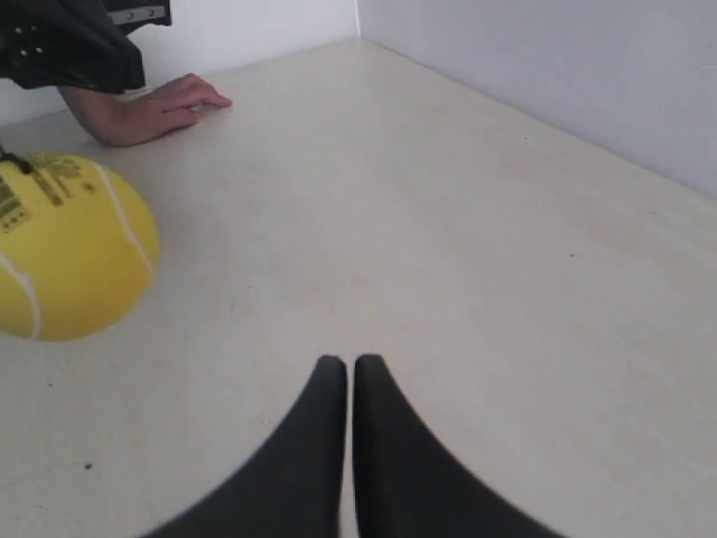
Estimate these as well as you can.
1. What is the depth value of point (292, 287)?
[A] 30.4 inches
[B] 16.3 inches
B
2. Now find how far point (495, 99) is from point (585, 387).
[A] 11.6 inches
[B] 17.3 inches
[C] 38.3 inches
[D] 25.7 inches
B
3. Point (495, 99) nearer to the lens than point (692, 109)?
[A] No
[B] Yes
A
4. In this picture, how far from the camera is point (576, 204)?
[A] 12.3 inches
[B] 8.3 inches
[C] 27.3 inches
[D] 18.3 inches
D
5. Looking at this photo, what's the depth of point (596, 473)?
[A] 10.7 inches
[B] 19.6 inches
A
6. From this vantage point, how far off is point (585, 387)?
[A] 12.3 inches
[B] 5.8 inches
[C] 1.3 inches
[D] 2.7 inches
A
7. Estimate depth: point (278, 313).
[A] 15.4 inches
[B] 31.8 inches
A
